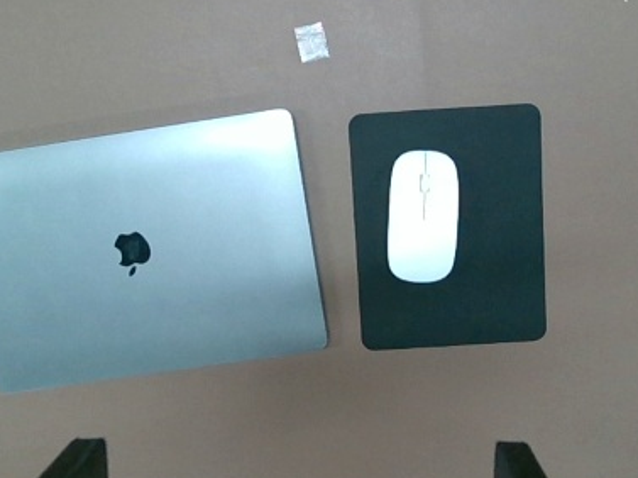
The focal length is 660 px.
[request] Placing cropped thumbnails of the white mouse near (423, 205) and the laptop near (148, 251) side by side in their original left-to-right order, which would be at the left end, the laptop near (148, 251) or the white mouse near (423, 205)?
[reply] The laptop.
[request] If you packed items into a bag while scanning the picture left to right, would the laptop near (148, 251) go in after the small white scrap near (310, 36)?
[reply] No.
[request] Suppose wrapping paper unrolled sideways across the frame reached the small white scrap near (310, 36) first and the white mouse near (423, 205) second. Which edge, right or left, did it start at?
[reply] Left.
